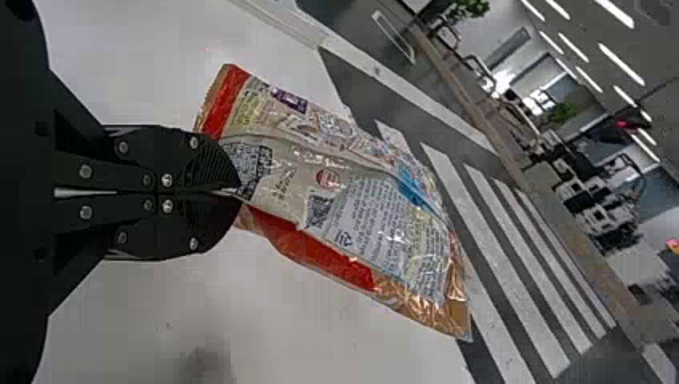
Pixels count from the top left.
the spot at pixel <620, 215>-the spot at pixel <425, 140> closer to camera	spot at pixel <425, 140>
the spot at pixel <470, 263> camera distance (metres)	2.61
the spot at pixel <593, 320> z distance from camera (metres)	4.06
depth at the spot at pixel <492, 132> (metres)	6.55
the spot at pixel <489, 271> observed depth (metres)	2.79
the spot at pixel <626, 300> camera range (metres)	5.81
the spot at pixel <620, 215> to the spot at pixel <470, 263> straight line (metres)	7.53
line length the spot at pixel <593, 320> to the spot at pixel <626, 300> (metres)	2.54
